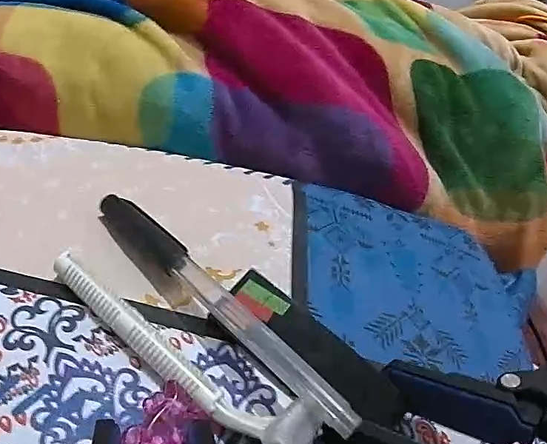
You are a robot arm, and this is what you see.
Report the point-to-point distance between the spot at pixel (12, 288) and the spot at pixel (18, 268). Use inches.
0.4 inches.
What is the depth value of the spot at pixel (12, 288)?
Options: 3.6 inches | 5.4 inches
5.4 inches
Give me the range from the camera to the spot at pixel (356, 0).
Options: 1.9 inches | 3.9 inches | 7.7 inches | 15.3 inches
15.3 inches
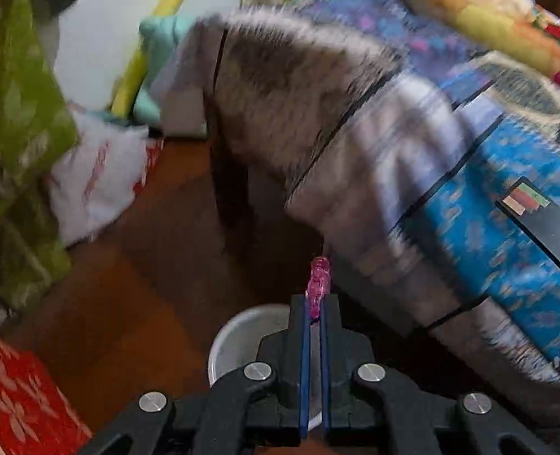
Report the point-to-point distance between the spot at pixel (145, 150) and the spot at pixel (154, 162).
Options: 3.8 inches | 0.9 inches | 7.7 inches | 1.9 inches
3.8 inches
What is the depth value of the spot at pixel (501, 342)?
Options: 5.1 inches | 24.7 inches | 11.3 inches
11.3 inches
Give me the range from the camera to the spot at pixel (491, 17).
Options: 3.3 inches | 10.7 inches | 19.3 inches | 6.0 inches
19.3 inches
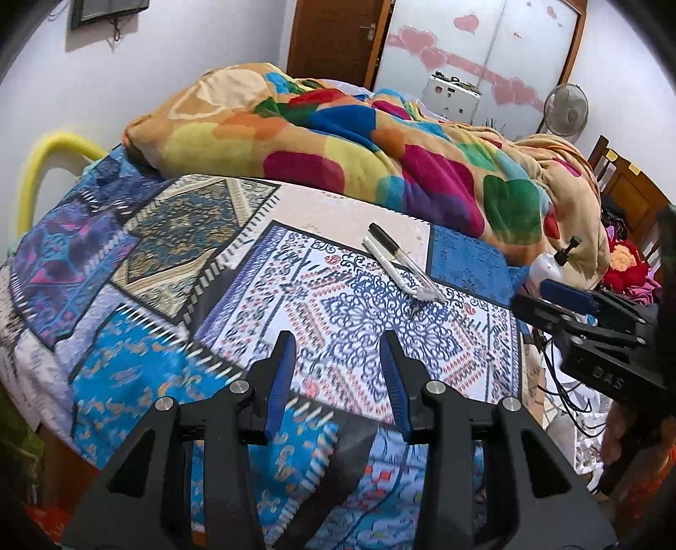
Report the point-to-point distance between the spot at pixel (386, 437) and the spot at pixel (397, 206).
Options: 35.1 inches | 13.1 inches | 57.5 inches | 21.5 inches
13.1 inches
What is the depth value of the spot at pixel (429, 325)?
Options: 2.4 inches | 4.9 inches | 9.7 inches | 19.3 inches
9.7 inches
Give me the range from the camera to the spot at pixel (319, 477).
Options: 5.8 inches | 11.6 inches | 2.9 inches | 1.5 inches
5.8 inches
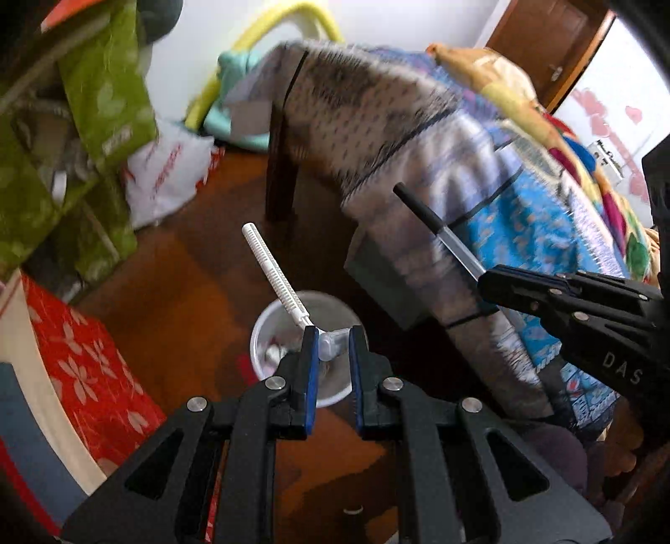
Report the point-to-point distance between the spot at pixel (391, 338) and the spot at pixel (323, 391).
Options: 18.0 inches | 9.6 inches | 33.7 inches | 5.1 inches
9.6 inches
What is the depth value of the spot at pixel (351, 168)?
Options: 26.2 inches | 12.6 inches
12.6 inches
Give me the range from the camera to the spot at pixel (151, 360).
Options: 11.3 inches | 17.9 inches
17.9 inches
